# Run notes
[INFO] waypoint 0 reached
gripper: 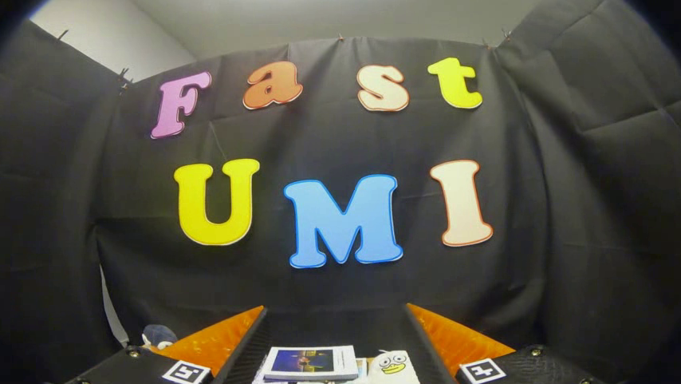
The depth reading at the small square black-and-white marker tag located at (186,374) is 58 millimeters.
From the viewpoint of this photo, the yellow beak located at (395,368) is 416 millimeters away.
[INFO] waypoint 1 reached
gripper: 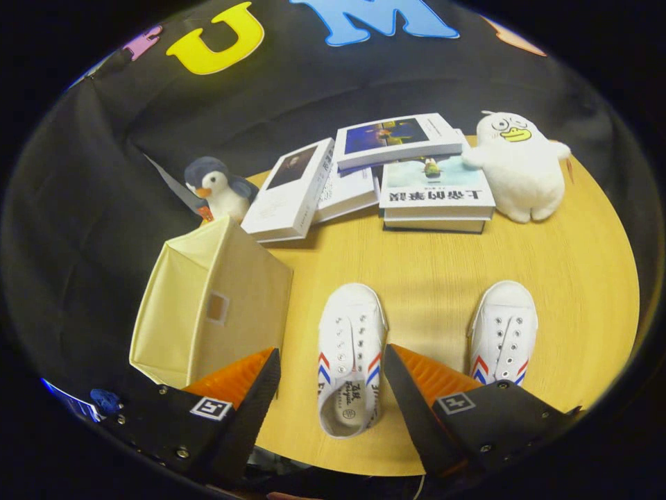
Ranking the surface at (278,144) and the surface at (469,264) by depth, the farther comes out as the surface at (278,144).
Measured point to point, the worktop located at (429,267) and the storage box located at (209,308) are 302 millimeters apart.
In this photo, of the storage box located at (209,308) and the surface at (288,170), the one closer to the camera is the storage box located at (209,308).
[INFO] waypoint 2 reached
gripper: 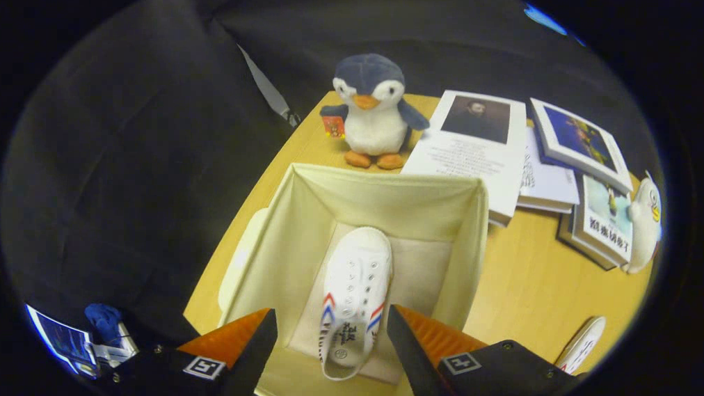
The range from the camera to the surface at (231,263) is 382 millimeters.
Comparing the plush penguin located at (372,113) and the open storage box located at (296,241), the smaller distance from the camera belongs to the open storage box.
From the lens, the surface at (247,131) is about 759 millimeters away.
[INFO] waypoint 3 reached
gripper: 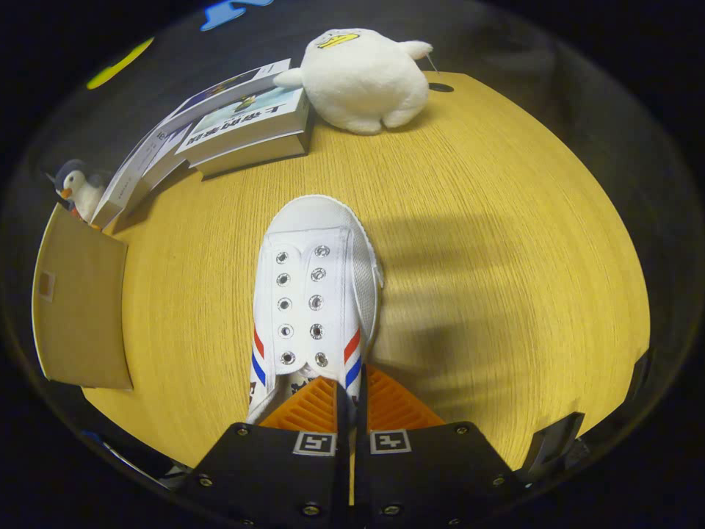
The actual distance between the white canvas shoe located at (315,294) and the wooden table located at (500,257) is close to 162 millimeters.
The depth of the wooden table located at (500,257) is 185 millimeters.
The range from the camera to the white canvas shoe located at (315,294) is 137 millimeters.
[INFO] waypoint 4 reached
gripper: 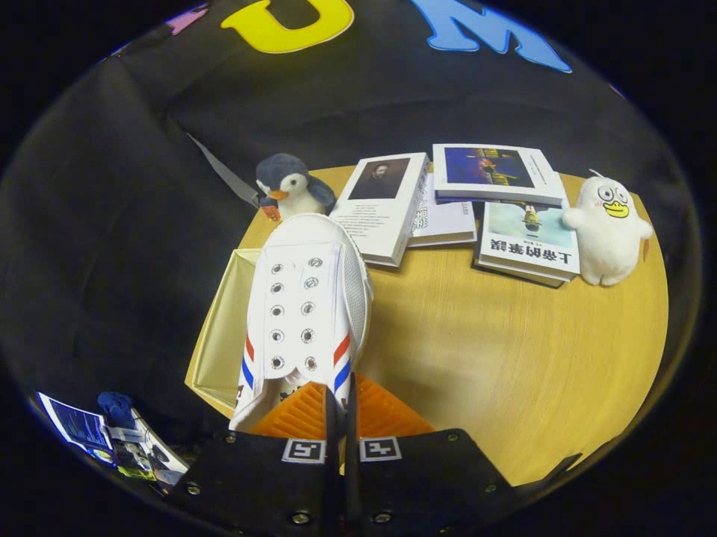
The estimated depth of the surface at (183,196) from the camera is 724 millimeters.
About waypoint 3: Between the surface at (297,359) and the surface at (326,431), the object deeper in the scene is the surface at (297,359).
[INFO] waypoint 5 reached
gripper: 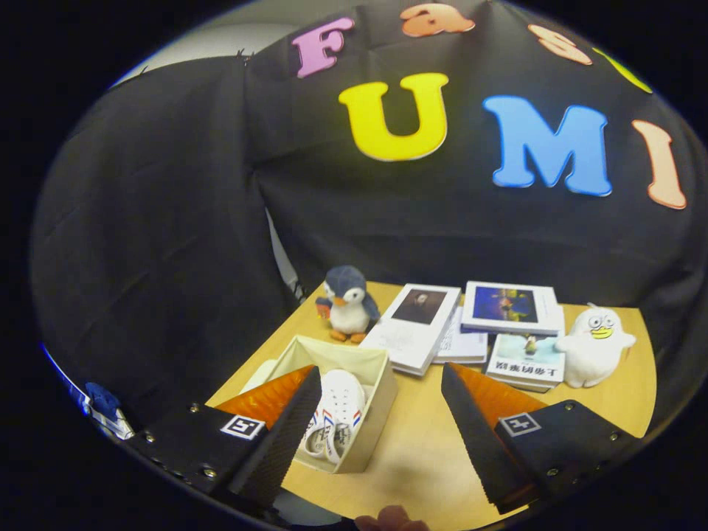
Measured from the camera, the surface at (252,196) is 981 millimeters away.
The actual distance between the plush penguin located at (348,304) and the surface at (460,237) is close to 401 millimeters.
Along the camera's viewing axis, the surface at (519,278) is 619 millimeters out.
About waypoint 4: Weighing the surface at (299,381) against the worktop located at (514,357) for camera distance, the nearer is the surface at (299,381).
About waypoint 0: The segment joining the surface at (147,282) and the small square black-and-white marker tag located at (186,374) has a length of 1055 millimeters.
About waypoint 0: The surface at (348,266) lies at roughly 782 millimeters from the camera.
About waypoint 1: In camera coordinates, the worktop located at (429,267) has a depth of 323 millimeters.
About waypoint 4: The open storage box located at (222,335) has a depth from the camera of 321 millimeters.
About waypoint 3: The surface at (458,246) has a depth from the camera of 193 millimeters.
